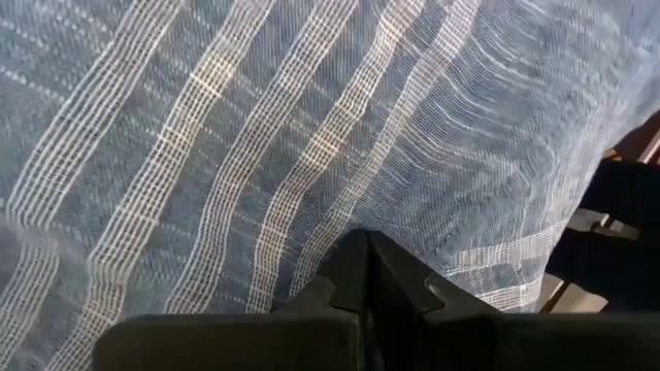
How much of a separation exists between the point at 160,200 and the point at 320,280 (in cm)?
4.5

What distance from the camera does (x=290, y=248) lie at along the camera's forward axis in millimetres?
100

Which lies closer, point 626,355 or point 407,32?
point 626,355

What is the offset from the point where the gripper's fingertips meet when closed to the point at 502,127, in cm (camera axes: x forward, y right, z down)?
(0.1, 4.6, -4.0)

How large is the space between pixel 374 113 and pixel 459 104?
0.097 ft

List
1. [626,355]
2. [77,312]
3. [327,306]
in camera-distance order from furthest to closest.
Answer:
1. [77,312]
2. [327,306]
3. [626,355]

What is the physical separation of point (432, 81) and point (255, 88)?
0.174 feet

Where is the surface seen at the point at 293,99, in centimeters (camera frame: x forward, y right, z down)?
(8.8, -1.0, -2.4)

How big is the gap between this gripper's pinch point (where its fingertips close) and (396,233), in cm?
1.2

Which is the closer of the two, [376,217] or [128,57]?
[128,57]

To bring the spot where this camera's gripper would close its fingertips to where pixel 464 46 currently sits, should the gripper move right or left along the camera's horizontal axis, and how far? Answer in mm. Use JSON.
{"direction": "right", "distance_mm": 30}

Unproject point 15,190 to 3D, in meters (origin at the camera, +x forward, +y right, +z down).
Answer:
(0.073, -0.070, 0.000)

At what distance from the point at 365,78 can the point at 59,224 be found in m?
0.084

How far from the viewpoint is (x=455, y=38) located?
0.326 feet

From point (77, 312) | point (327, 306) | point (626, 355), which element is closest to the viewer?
point (626, 355)

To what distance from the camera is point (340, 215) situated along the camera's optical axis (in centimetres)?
10.3

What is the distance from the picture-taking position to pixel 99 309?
0.276 feet

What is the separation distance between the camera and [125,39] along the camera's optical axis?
2.89 inches

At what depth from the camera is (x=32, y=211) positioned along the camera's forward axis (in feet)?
0.246

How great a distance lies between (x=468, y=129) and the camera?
0.108 meters

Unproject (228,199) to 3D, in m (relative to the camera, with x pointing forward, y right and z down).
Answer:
(0.090, -0.028, 0.003)

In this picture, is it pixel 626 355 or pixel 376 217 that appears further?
pixel 376 217

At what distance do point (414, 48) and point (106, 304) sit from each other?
0.108m

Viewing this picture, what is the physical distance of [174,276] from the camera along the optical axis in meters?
0.088

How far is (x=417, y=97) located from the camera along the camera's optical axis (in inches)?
3.96
